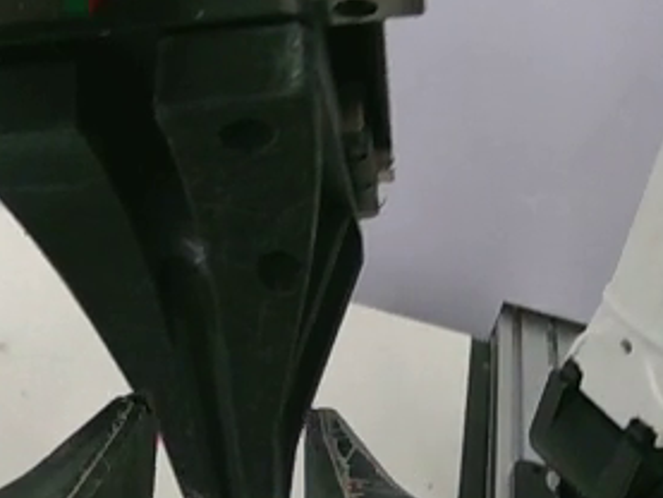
Pixel column 443, row 365 has a depth from the camera of 72 centimeters.
The distance from the camera to pixel column 465, row 317 is 81 centimeters.
Weighing pixel column 441, row 345 against pixel column 113, row 156 for camera distance, the nearer is pixel column 113, row 156.
The camera is separated from pixel column 94, row 221 by 15 centimeters.
Of the two, pixel column 147, row 70 and pixel column 570, row 80, the farther is pixel column 570, row 80.
